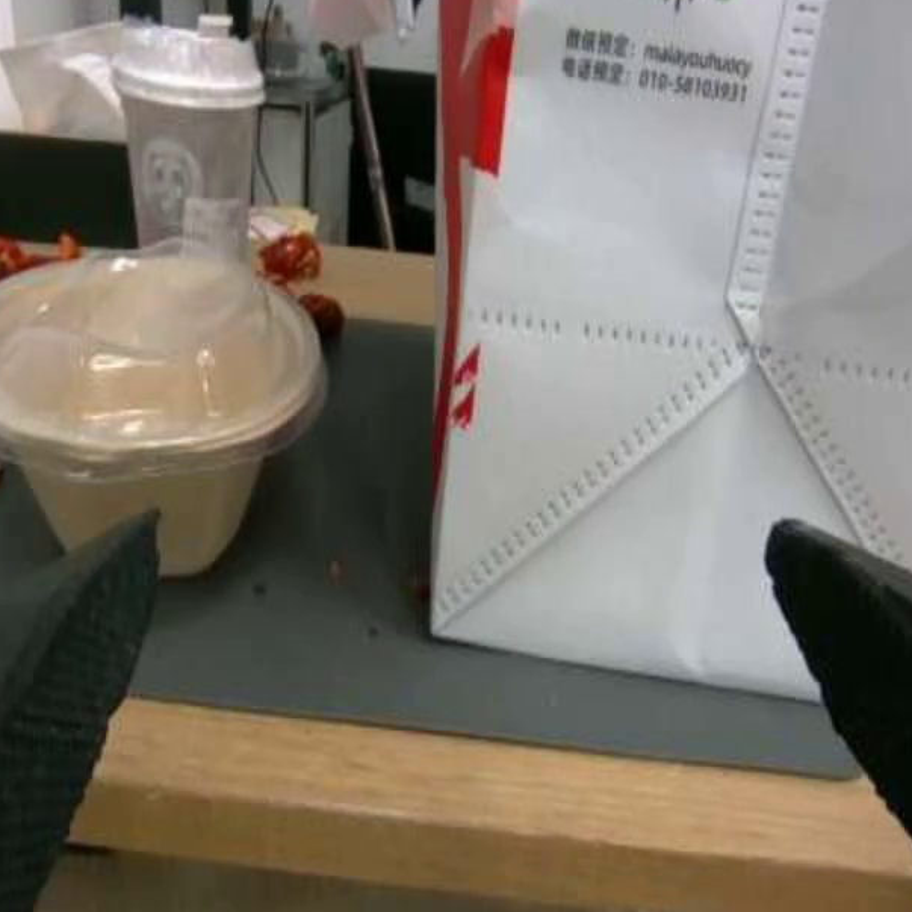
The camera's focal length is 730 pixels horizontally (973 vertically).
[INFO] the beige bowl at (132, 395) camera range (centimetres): 27.8
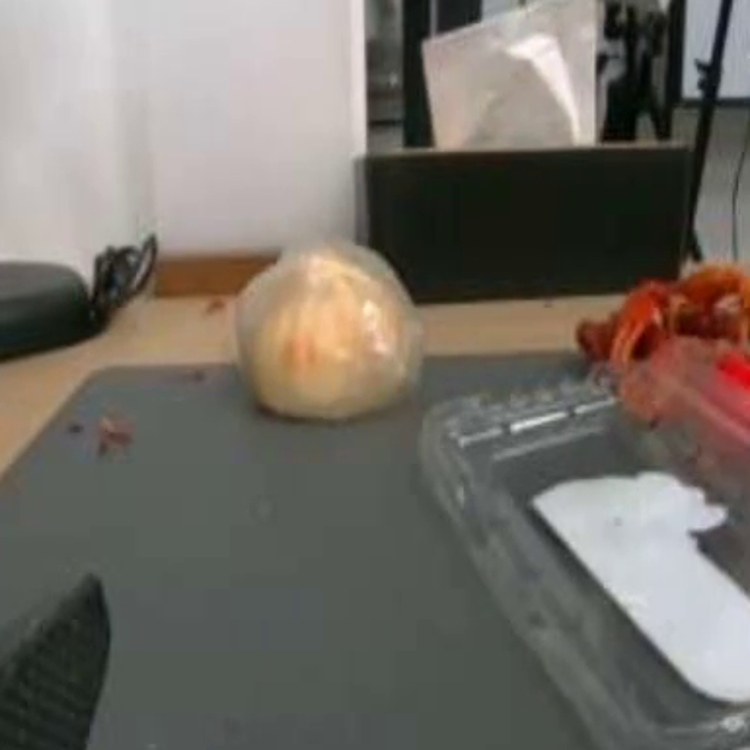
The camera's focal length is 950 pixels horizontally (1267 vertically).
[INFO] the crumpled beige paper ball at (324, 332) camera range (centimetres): 43.1
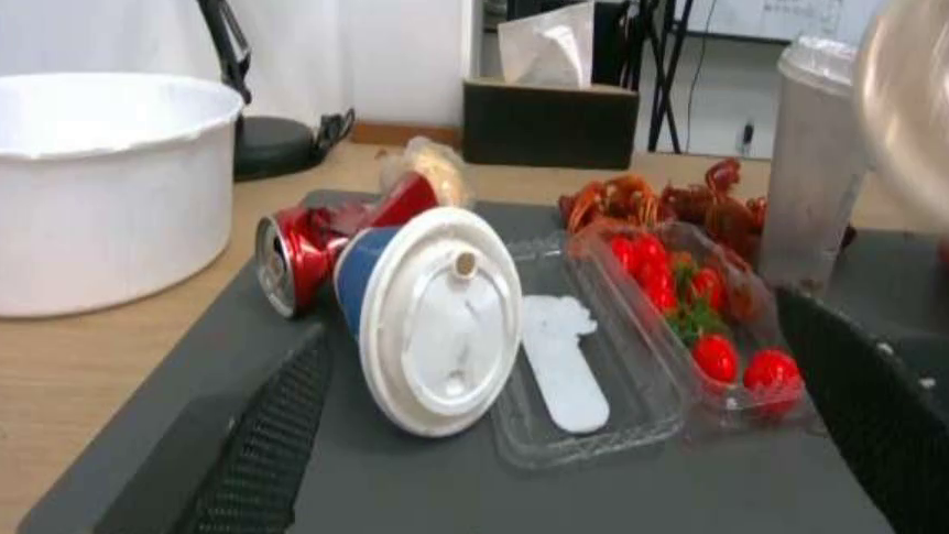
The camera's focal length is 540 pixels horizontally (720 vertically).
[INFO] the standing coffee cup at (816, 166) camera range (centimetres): 42.1
